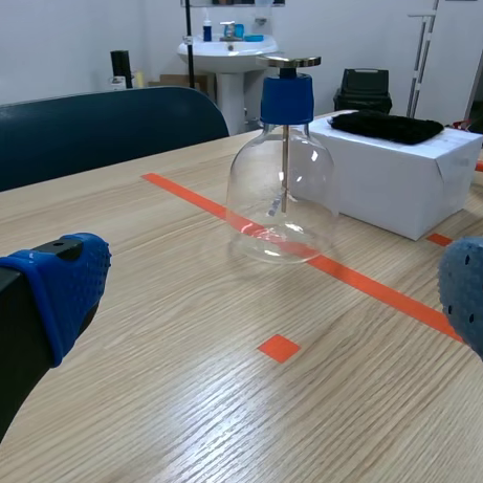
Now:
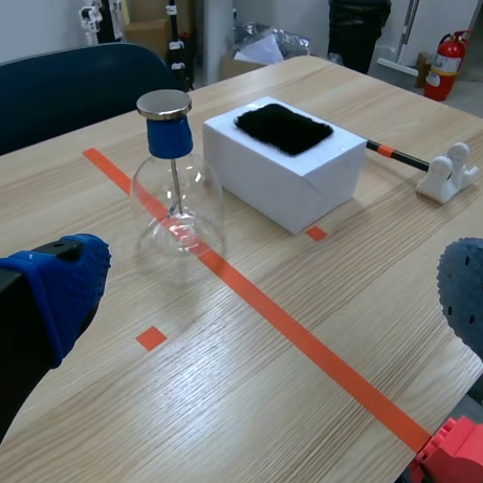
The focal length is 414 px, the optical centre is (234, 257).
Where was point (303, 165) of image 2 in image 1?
[428, 151]
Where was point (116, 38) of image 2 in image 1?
hidden
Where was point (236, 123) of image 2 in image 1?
[331, 124]
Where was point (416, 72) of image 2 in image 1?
hidden
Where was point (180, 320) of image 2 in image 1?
[311, 326]
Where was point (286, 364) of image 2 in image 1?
[481, 375]
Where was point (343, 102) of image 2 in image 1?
hidden
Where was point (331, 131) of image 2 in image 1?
[442, 127]
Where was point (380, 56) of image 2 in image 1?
hidden
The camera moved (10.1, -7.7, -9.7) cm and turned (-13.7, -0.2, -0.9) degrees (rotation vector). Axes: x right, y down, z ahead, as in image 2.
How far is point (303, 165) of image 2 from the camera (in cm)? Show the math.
Match in image 1: (428, 151)
Lens distortion: small
Without the rotation = (428, 151) rotated by (13.7, 0.2, 0.9) degrees = (451, 40)
Parallax in x = 451 - 303 = 148 px
Pixels from centre = 451 - 234 = 217 px
Depth = (focal length * move right - pixels from centre * move ahead) / parallax = (414 * 10.1 - 217 * (-9.7)) / 148 = (4181.4 - (-2104.9)) / 148 = 6286.3 / 148 = 42.5 cm
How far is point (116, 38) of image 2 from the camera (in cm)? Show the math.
Match in image 1: hidden, so can't triangulate
Depth by eye: about 185.5 cm
